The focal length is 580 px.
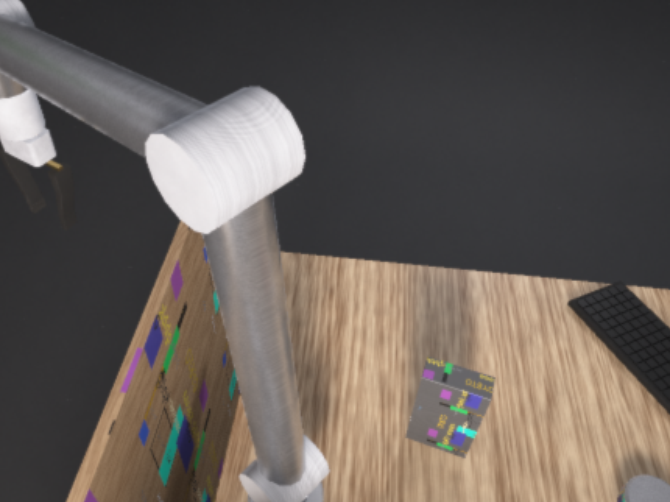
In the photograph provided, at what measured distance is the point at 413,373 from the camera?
1021 mm

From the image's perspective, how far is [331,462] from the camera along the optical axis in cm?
90.6

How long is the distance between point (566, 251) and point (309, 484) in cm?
191.2

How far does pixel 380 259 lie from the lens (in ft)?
7.602

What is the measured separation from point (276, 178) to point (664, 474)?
82.9cm

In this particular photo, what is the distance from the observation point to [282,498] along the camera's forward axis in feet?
2.434

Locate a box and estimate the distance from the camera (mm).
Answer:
(449, 406), 834 mm

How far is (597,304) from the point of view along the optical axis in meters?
1.123

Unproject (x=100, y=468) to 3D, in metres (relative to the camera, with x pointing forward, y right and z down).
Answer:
(0.708, -0.286, 0.264)

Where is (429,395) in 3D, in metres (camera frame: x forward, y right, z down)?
(0.833, 0.132, 0.203)

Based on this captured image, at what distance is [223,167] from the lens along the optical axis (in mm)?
401

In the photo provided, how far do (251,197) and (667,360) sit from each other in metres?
0.918

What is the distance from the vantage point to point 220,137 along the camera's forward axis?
1.328 feet

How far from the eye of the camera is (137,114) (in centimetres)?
46.5

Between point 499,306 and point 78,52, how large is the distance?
860 mm
